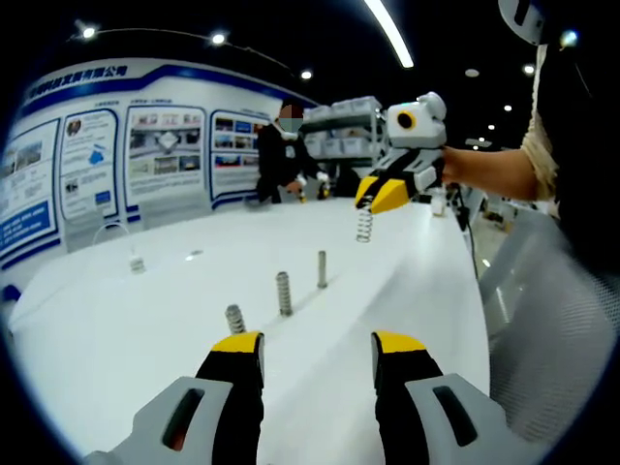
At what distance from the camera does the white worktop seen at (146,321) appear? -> It's about 19.6 centimeters away.
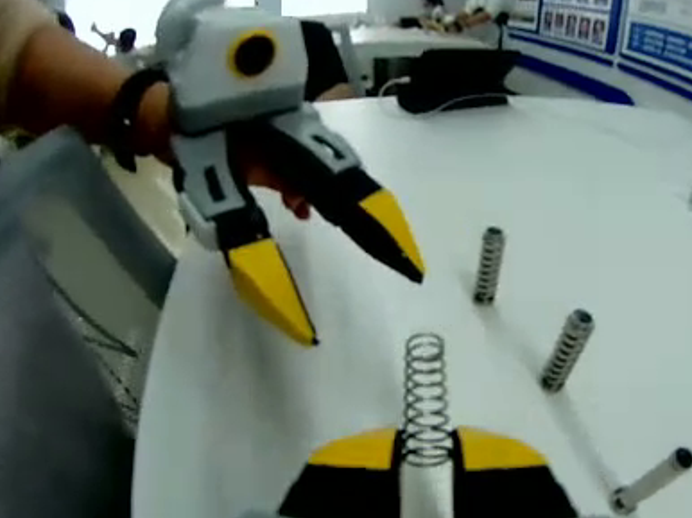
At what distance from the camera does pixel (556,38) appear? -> It's about 260.2 centimeters away.
